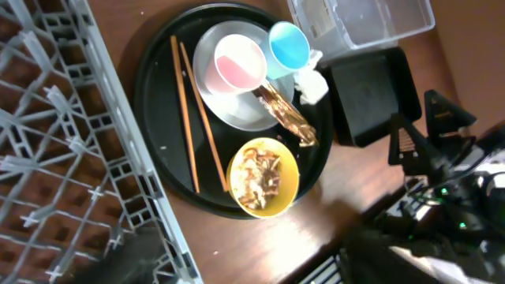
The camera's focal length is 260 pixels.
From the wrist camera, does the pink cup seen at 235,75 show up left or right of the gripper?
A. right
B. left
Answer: B
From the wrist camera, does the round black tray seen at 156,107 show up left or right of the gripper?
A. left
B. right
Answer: A
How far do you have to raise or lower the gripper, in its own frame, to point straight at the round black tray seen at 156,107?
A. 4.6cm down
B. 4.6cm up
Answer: A
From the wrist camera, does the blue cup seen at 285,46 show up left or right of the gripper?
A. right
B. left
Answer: A
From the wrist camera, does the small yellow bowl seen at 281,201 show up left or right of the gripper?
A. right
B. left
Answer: A
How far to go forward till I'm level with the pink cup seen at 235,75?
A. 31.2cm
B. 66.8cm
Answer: A
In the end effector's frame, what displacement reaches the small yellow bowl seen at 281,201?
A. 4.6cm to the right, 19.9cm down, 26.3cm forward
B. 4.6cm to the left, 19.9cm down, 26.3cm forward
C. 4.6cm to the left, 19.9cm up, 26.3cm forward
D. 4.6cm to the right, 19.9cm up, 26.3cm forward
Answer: A
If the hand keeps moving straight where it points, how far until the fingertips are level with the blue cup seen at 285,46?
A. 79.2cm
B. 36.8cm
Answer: B
